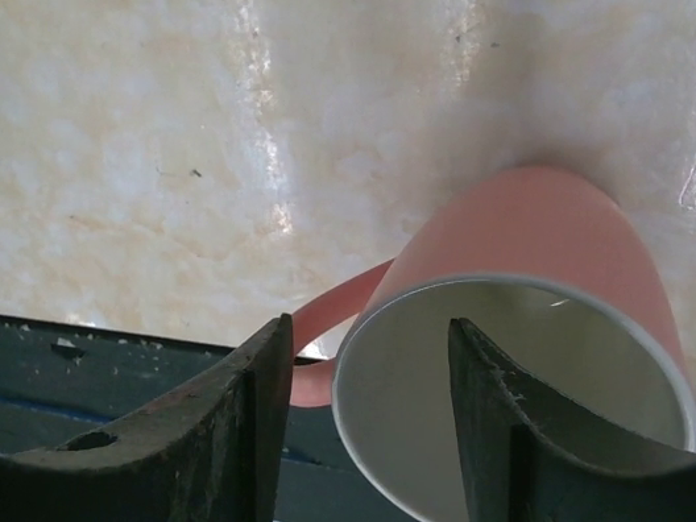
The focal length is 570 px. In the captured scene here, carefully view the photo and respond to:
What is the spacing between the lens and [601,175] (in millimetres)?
191

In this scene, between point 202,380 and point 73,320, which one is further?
point 73,320

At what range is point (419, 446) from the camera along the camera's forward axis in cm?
15.5

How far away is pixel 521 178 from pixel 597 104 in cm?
3.7

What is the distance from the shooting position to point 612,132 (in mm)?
184

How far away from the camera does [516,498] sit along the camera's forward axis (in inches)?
2.87

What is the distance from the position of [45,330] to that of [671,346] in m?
0.334

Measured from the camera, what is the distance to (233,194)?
0.825ft

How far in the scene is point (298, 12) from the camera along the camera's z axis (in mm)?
204

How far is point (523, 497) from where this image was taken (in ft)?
0.226

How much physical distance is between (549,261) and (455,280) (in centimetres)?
2.0

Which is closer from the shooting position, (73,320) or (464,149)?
(464,149)

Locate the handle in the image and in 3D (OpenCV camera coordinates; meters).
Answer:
[334,315], at (-0.004, 0.017, 0.179)

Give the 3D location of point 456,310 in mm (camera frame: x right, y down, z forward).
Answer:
(37, 17, 194)

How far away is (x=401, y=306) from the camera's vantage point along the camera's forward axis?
150mm

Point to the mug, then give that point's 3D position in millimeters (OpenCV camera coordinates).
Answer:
[538,243], at (43, -4, 125)

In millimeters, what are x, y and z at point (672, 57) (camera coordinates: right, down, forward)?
(101, -63, 167)

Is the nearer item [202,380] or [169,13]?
[202,380]

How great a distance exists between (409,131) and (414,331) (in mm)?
82
